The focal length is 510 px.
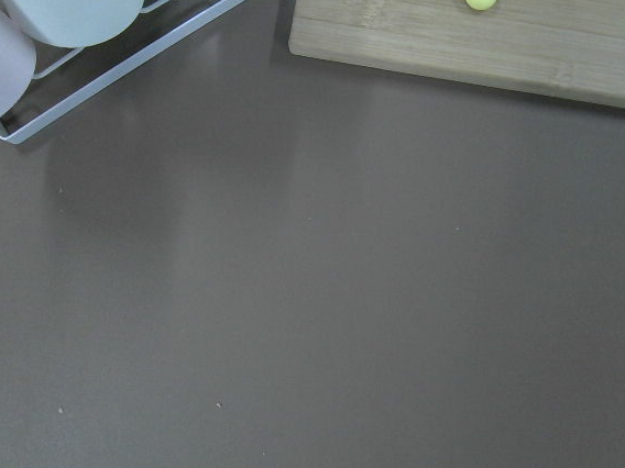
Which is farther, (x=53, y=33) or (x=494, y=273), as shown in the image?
(x=494, y=273)

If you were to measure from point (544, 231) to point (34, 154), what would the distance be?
0.36 meters

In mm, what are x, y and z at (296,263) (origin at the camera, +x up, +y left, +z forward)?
(-20, 11, 355)

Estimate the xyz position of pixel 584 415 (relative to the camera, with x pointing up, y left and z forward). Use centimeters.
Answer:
(-12.4, -18.6, 34.7)

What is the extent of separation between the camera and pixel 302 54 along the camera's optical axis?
35.6cm

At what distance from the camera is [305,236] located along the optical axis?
1.168 ft

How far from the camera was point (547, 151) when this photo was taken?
35.6cm

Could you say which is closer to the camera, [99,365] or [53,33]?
[53,33]

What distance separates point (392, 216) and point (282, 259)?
82 mm

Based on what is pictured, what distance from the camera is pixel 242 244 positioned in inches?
14.03

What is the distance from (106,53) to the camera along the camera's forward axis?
0.36 meters

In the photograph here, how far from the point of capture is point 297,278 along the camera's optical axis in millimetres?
355

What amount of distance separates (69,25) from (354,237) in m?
0.21

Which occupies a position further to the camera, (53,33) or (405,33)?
(405,33)

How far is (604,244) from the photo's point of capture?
1.158 ft

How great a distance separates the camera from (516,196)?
35.5 cm

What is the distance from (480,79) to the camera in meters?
0.35

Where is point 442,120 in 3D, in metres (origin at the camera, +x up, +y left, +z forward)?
(0.080, -0.091, 0.358)

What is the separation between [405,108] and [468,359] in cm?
18.0

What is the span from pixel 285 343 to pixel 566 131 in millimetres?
245

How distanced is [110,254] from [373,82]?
220 millimetres
